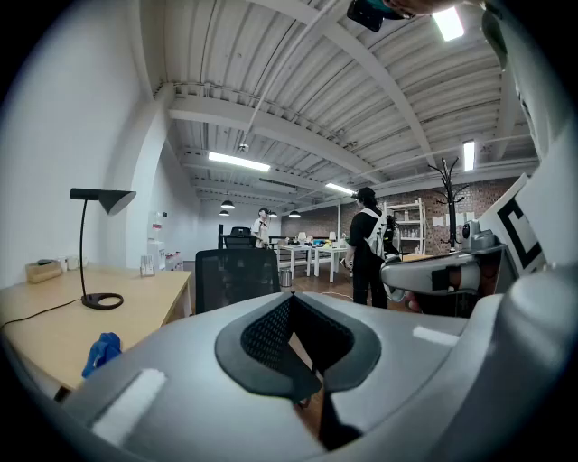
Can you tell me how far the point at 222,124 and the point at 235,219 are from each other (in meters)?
3.858

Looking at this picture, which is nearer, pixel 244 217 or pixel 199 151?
pixel 199 151

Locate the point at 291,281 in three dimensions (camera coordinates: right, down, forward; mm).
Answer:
(38, 1123, 2733)

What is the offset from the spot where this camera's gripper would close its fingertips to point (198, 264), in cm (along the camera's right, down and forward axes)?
(-50.7, 15.2, 54.3)

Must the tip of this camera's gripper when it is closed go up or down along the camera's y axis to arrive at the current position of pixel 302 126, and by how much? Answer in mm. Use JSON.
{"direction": "up", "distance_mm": 1851}

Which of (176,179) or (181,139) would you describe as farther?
(176,179)

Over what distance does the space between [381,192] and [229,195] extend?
550.0 centimetres

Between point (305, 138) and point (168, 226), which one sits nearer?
point (305, 138)

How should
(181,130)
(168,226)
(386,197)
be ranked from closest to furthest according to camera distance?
(181,130), (168,226), (386,197)

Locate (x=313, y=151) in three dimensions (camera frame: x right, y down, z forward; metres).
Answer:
(0.458, -1.439, 2.349)

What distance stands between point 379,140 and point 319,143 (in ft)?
4.179

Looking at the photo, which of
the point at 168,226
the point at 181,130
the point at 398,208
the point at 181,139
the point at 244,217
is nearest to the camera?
the point at 181,130

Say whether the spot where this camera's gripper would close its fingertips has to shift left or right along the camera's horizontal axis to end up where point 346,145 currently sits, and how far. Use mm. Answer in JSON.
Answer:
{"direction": "right", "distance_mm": 1212}

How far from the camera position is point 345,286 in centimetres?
261.6

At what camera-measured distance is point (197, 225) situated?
4.777 metres

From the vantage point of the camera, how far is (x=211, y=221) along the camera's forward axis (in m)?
4.805

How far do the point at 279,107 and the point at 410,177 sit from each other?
3.646m

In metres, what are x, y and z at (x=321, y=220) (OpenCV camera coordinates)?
(1.385, -0.294, 5.708)

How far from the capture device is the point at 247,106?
1.625 metres

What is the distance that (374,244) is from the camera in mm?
1242

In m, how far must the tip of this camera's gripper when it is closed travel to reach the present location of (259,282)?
0.731

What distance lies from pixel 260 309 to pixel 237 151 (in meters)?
3.561

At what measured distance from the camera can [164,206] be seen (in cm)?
223.4

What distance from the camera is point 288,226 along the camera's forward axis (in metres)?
5.611

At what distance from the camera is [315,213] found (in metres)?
5.806

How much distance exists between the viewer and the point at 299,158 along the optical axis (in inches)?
128.26

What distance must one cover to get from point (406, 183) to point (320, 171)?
8.986ft
